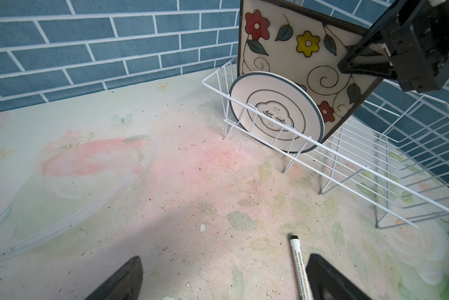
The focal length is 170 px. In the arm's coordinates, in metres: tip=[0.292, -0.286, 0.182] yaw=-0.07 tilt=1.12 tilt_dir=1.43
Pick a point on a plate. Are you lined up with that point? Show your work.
Plate: pixel (263, 89)
Where the gripper would land if it went straight down: (202, 286)
Error right in the picture ~ 0.072 m
Error up in the picture ~ 0.240 m
Picture right, in the arm's axes = (cos(yaw), sin(yaw)) = (cos(-0.07), sin(-0.07)) = (0.998, -0.070)
Picture up, in the arm's axes = (-sin(yaw), cos(yaw)) = (0.070, 0.998)
Move = error right * picture right + error up * picture up = 0.072 * (0.998, -0.070) + 0.240 * (0.070, 0.998) = (0.089, 0.234) m
Target = tip + move = (0.292, -0.286) + (0.089, 0.234) = (0.381, -0.052) m
Length of the move = sqrt(0.089**2 + 0.234**2) = 0.250 m
Lined up (within 0.02 m)? 0.250 >= 0.02, so no
